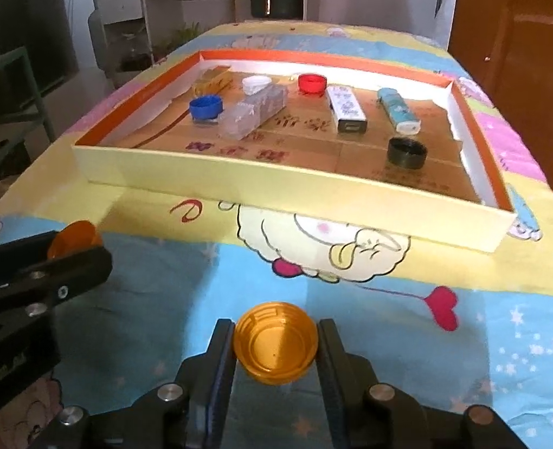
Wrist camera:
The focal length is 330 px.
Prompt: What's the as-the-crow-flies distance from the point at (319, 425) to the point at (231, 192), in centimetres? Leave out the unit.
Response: 14

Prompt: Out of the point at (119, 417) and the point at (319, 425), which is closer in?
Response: point at (119, 417)

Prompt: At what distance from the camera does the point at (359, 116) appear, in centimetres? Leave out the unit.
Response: 26

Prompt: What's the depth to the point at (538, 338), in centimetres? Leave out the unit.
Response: 13

